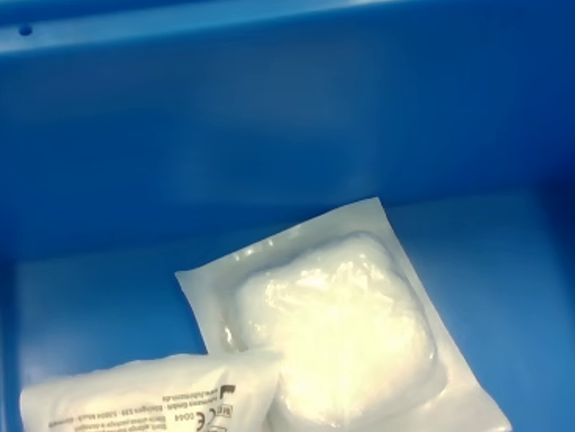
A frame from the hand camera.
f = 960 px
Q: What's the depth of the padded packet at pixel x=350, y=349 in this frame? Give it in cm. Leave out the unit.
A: 27.5
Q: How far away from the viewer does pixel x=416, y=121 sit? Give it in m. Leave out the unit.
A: 0.273
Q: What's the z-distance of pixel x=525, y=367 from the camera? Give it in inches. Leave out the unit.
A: 12.0
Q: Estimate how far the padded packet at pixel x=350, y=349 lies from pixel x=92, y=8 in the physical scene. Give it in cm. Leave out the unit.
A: 12.1
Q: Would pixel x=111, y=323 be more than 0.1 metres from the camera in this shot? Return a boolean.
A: true
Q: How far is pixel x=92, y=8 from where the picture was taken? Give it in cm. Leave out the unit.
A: 21.1
